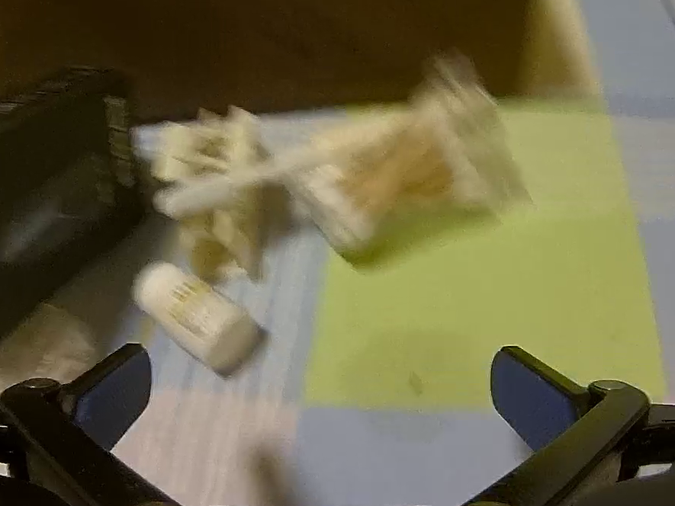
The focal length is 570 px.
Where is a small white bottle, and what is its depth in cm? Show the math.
Position in the image: (200, 319)
Endpoints: (174, 340), (213, 288)
Size in the image = sqrt((213 - 174)^2 + (340 - 288)^2) = 65 px
Physical size: about 2.7 cm
Depth = focal length * physical size / size in the image = 570 * 2.7 / 65 = 23.7 cm
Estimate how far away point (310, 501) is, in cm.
19.5
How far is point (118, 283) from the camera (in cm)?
26.7
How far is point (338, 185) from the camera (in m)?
0.25
